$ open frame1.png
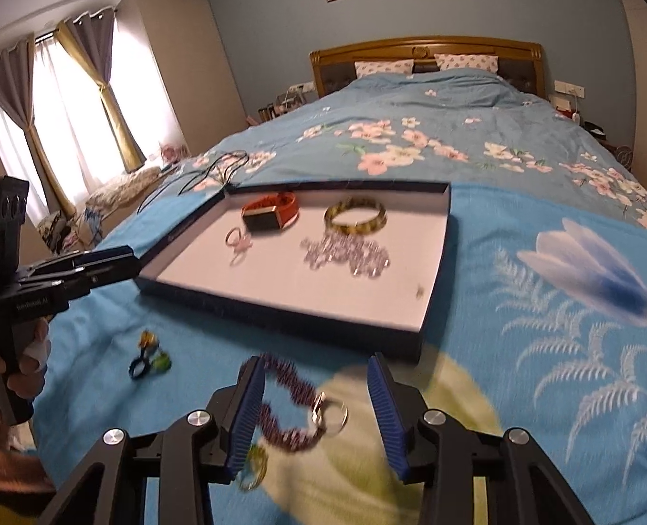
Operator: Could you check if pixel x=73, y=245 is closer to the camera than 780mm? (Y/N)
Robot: N.
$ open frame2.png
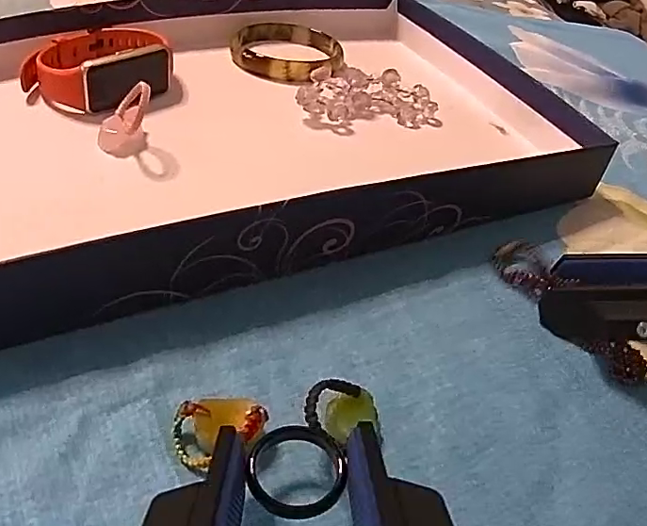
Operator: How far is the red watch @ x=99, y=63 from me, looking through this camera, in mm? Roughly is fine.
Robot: About 222mm.
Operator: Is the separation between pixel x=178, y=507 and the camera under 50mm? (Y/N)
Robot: N.
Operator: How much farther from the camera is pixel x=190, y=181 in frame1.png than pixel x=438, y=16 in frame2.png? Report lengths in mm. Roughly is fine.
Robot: 595mm.
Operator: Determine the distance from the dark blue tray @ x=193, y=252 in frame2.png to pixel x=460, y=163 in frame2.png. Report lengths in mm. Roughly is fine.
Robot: About 145mm.
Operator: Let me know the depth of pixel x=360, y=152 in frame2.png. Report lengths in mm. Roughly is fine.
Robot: About 248mm.
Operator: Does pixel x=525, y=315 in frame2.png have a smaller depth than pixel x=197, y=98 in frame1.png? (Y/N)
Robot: Y.
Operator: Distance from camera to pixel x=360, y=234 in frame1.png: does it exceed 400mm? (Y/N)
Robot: N.
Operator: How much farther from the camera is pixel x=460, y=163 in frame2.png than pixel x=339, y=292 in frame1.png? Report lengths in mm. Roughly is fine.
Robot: 39mm.
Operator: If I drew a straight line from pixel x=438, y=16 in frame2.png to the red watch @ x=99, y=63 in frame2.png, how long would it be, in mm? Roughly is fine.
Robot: About 206mm.
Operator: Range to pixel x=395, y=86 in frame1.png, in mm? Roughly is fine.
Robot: About 1564mm.
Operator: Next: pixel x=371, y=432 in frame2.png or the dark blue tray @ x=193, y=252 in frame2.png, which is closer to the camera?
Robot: Pixel x=371, y=432 in frame2.png.
